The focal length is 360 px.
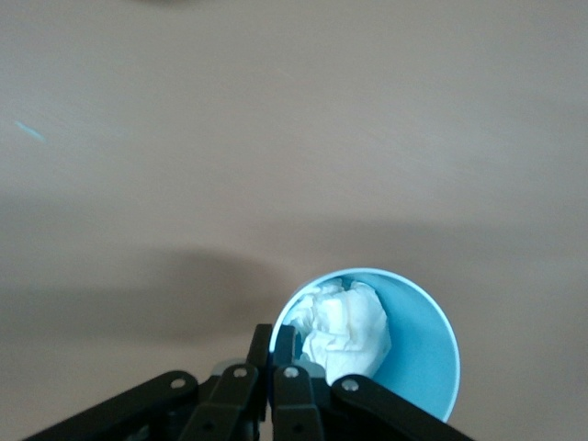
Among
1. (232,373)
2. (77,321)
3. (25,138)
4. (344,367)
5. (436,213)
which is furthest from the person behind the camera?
(436,213)

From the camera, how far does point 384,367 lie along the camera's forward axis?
0.611 ft

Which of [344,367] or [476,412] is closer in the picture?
[344,367]

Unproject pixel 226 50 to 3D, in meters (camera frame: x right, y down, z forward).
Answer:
(-0.051, -0.127, 0.259)

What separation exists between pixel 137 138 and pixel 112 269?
98 mm

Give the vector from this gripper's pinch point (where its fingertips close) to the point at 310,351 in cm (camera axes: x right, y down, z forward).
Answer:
(1.7, 0.1, 1.4)

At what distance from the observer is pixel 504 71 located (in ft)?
1.014

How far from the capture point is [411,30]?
0.286m

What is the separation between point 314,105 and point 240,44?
7.0cm

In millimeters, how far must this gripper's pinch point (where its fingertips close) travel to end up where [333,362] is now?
33

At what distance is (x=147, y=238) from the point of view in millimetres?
264

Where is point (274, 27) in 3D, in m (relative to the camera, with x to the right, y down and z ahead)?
(-0.017, -0.147, 0.264)

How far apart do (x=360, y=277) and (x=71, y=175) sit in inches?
8.29

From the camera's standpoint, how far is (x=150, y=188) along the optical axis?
0.260 metres

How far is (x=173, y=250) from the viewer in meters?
0.269

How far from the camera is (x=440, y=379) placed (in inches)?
6.15

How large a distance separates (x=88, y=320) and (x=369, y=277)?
214mm

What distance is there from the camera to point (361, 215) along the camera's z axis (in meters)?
0.298

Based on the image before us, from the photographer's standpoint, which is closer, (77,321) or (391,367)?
(391,367)

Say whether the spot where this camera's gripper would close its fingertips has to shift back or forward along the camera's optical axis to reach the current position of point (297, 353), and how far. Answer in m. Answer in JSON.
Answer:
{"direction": "forward", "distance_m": 0.020}

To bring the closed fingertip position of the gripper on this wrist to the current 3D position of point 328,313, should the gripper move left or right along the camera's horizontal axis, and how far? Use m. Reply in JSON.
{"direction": "right", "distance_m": 0.026}

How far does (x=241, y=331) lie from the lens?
28.9 centimetres

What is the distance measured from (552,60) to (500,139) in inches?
3.39

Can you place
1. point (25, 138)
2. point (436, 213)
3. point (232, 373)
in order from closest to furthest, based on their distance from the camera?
1. point (232, 373)
2. point (25, 138)
3. point (436, 213)

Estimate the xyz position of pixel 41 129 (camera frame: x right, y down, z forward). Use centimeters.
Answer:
(-17.4, -6.5, 24.0)

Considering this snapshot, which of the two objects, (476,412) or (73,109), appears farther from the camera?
(476,412)

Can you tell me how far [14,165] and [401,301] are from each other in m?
0.264
